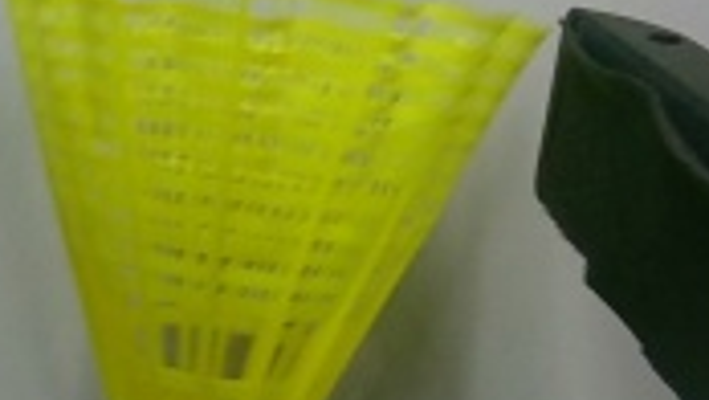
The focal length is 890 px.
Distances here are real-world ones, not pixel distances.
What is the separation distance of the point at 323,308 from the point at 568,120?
0.04 m

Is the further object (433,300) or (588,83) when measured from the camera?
(433,300)

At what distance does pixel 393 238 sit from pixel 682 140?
2.9 cm

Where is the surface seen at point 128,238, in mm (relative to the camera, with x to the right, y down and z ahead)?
(-23, 4, 89)

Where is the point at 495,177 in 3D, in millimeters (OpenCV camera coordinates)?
(20, -4, 135)

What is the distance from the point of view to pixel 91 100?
8.9 centimetres

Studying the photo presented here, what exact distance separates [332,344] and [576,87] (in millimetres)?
38

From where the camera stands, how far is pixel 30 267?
0.13 meters

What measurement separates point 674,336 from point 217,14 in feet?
0.26

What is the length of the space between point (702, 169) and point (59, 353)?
0.287 feet

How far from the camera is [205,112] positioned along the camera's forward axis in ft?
0.29

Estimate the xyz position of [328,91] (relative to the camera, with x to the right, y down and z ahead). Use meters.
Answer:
(-0.003, -0.011, 0.092)

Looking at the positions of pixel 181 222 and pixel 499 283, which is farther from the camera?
pixel 499 283

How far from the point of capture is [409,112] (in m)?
0.10

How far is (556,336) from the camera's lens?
0.13 metres

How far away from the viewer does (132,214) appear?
0.09 meters

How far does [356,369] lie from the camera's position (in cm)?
12.9

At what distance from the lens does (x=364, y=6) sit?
0.453 ft

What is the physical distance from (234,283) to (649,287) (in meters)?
0.04

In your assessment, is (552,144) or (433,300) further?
(433,300)

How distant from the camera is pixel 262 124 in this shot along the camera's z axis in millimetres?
91
